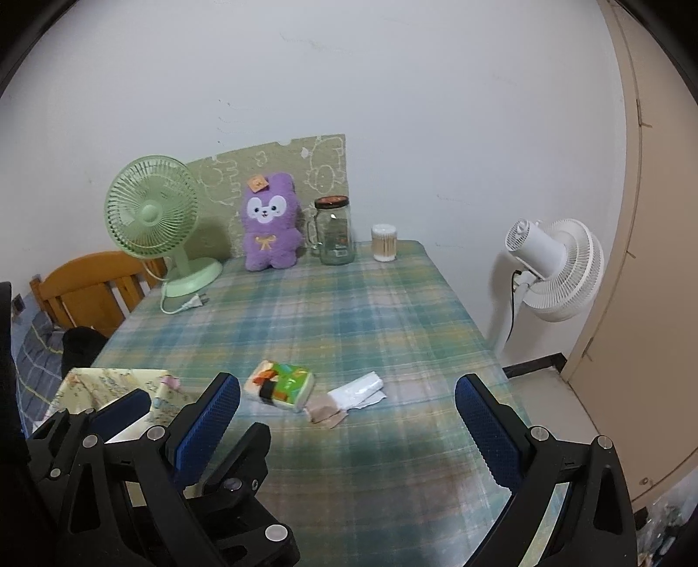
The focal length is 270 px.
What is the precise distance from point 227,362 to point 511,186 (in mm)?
800

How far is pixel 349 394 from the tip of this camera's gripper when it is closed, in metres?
0.166

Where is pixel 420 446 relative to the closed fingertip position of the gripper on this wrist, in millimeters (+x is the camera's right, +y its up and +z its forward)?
(73, -111, 106)

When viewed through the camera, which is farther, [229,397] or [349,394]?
[349,394]

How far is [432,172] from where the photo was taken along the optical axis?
0.590 meters

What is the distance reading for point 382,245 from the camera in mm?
565

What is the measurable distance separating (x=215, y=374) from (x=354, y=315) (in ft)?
0.762

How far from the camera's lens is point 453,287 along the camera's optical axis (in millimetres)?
777

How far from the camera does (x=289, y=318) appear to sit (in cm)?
43.5

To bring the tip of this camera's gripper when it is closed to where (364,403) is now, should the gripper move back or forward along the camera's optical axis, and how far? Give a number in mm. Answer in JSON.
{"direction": "forward", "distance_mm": 152}

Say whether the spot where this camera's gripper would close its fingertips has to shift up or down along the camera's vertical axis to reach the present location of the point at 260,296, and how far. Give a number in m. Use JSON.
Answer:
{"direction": "up", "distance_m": 0.043}

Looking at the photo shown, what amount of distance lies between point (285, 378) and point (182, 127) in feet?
2.126

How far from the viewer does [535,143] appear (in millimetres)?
528

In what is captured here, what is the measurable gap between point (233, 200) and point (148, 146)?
312 millimetres

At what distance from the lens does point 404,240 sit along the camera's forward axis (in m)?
0.677

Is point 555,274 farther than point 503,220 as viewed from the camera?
No

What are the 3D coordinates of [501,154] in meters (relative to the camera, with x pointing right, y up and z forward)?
(0.415, 0.391, 0.556)

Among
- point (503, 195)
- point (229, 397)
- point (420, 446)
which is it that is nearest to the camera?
point (229, 397)

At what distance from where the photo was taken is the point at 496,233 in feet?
2.245

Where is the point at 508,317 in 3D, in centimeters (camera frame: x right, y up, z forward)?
(50.1, -5.3, 72.8)

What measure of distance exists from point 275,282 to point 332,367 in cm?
26.9

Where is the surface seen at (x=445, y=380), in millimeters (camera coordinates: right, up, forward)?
(120, -97, 303)

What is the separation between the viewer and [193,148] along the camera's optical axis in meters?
0.510

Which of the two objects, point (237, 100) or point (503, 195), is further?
point (503, 195)

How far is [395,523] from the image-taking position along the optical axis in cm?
17.1

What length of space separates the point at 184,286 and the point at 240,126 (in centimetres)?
40.0

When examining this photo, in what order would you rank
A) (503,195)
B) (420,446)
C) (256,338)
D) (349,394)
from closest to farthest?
1. (420,446)
2. (349,394)
3. (256,338)
4. (503,195)
